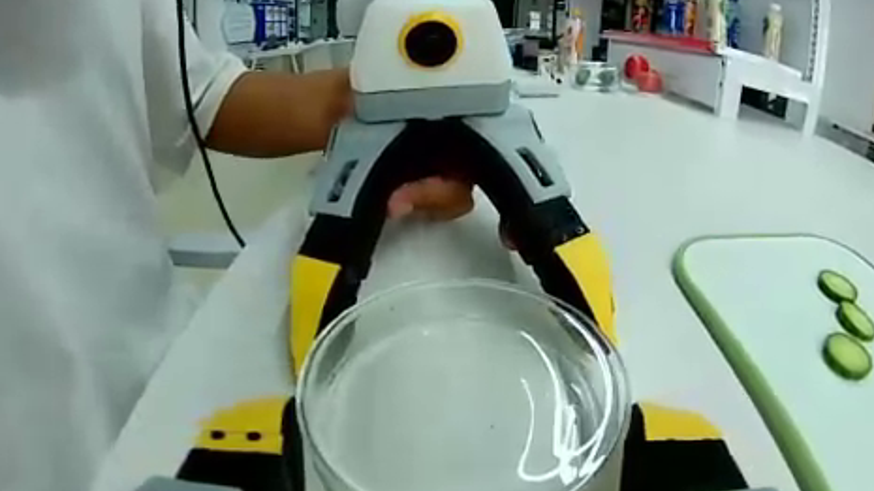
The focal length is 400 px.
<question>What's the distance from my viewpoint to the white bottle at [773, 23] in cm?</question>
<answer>74.5</answer>
